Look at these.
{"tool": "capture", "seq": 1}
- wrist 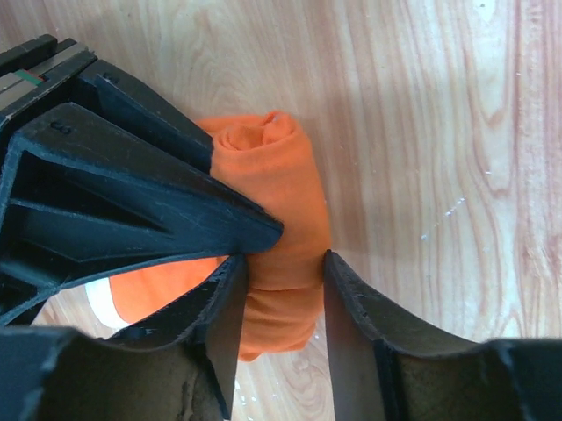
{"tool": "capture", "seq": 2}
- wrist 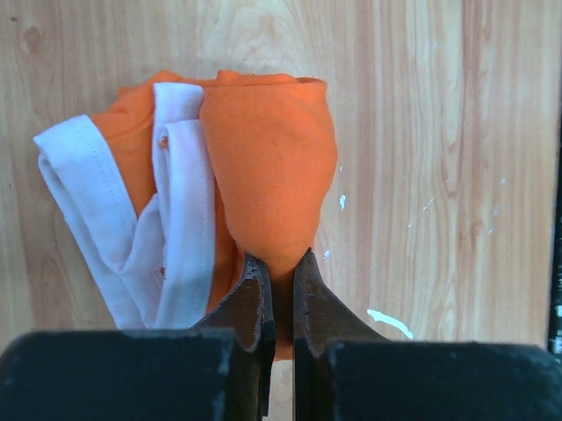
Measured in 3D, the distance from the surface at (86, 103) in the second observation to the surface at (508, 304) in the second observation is 9.5 inches.
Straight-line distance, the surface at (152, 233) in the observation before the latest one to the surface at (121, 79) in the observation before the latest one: 2.2 inches.
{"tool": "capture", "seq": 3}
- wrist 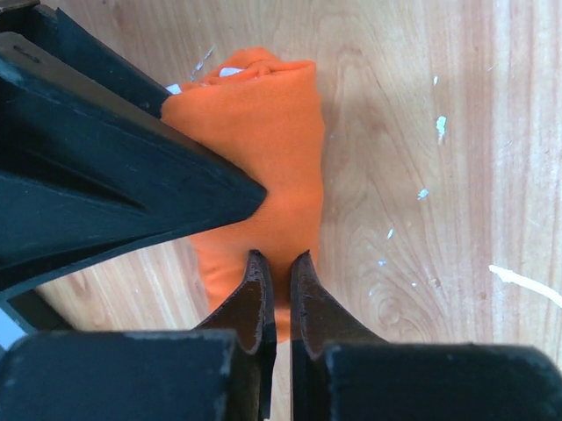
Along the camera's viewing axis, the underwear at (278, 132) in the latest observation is 4.6 inches out.
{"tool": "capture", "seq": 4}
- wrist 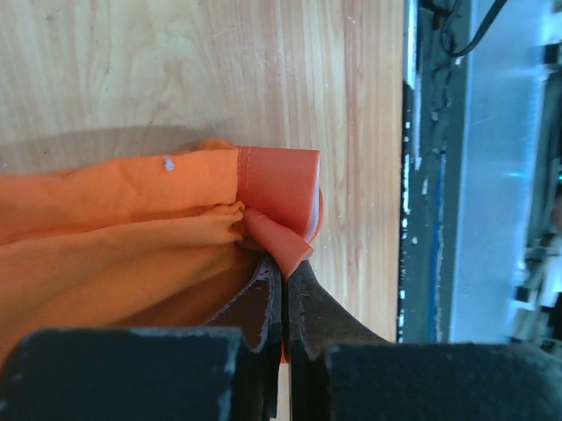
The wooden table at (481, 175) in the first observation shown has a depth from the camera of 4.9 inches.
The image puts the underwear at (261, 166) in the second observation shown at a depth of 4.6 inches.
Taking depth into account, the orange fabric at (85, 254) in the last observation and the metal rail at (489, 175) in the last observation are 18.0 inches apart.
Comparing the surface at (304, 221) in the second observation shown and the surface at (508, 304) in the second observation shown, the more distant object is the surface at (508, 304) in the second observation shown.
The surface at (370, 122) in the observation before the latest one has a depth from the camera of 5.6 inches.
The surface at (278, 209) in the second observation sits 4.6 inches from the camera.
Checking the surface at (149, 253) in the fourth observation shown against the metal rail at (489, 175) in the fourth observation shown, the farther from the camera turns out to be the metal rail at (489, 175) in the fourth observation shown.
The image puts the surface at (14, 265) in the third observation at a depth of 4.0 inches.
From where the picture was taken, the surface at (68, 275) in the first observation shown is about 5.4 inches away.
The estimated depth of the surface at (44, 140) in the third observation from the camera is 3.5 inches.
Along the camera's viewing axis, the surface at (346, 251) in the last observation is 8.7 inches out.
